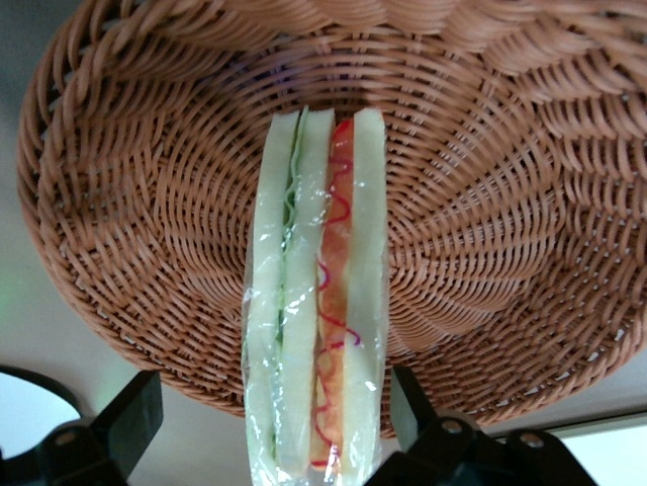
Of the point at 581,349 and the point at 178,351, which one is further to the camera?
the point at 178,351

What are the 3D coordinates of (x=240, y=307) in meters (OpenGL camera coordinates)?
(-0.057, -0.039, -0.260)

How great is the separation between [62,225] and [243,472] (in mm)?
455

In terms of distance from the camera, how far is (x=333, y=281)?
146 mm

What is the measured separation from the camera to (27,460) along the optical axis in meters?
0.098

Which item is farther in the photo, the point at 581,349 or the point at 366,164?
the point at 581,349

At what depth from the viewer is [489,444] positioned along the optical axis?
0.106m

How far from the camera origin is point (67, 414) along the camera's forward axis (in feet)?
1.281

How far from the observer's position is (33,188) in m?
0.156

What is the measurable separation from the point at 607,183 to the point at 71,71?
0.202 m

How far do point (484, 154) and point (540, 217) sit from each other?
49 millimetres

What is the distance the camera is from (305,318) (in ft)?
0.482

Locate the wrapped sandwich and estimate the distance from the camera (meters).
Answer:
(315, 305), 0.146 meters

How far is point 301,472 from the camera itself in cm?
14.8

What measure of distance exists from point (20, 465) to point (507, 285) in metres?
0.222

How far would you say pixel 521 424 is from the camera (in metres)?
0.374

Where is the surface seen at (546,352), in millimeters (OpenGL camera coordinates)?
(126, -60, -223)

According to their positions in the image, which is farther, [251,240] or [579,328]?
[579,328]
